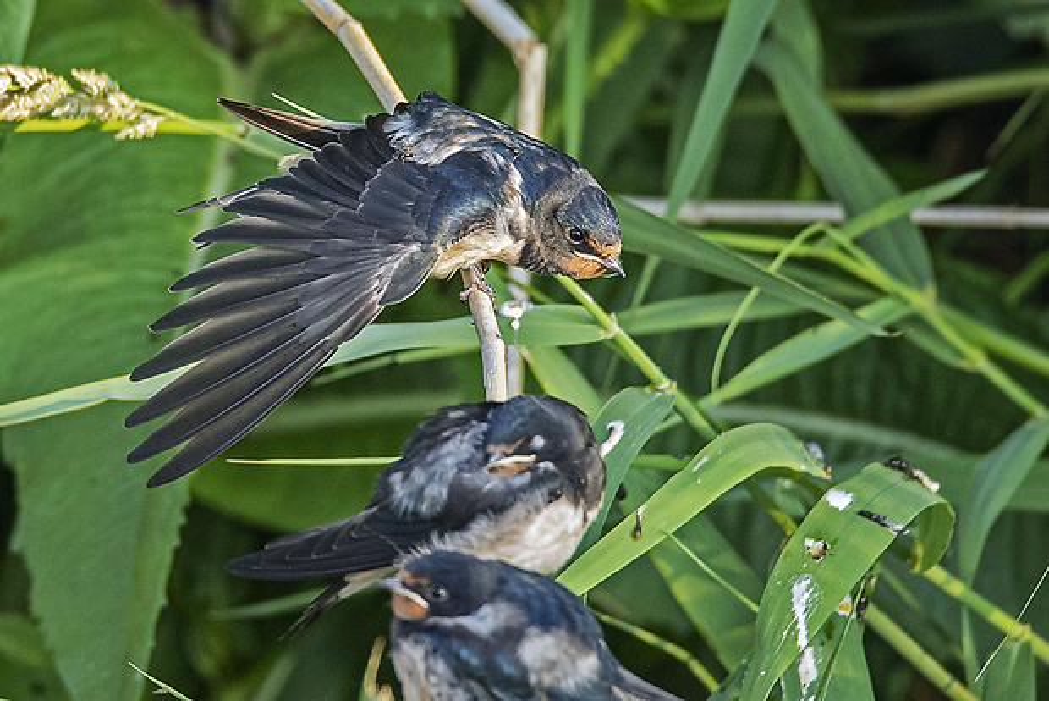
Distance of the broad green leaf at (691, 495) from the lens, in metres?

Roughly 0.436 m

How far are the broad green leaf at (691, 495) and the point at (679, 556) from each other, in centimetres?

Roughly 5.4 cm

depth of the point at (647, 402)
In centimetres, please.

Roughly 46.5 cm

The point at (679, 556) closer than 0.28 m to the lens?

No

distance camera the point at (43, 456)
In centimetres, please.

Roughly 58.4 cm

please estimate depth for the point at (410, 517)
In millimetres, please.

Roughly 418 mm

